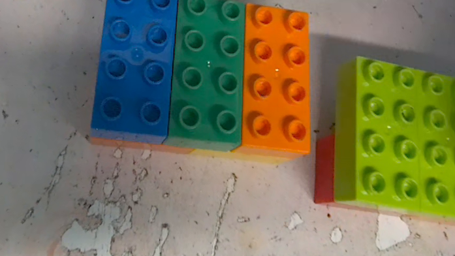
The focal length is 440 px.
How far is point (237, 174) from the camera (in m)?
0.22
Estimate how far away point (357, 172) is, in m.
0.20
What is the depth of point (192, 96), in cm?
19.1
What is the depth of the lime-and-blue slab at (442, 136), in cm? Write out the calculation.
True size ≈ 6.5 cm
Edge pixels: (430, 215), (452, 77)
Apparent size = √((452 − 430)² + (215 − 77)²) = 140 px
Distance = focal length × true size ÷ apparent size = 440 × 6.5 ÷ 140 = 20.4 cm
